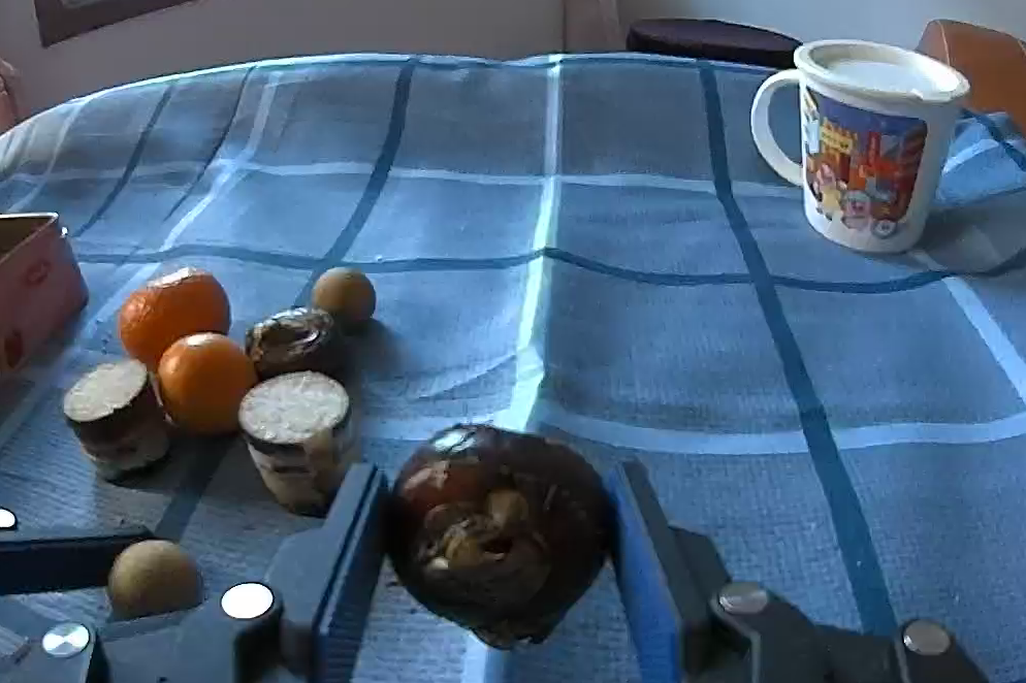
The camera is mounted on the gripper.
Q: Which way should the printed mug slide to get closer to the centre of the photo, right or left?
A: left
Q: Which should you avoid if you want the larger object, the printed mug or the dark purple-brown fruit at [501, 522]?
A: the dark purple-brown fruit
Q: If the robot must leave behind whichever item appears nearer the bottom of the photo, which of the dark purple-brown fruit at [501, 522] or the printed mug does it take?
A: the printed mug
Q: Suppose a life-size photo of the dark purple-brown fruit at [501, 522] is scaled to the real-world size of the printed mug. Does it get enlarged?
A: yes
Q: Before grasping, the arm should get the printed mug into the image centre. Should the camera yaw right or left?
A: right
